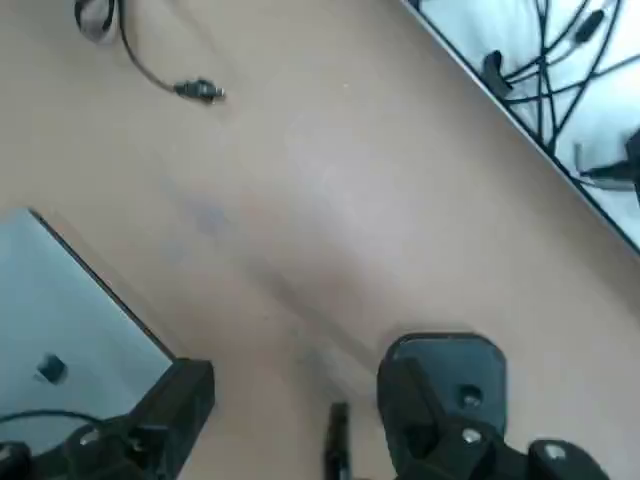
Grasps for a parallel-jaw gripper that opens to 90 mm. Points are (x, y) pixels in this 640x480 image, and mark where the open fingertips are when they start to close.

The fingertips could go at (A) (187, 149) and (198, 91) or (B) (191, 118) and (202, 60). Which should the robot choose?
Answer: B

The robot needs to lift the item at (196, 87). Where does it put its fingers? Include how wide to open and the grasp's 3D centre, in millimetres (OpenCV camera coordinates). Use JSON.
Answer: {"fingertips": [[201, 107], [203, 72]], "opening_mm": 38, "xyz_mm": [-129, -165, 410]}

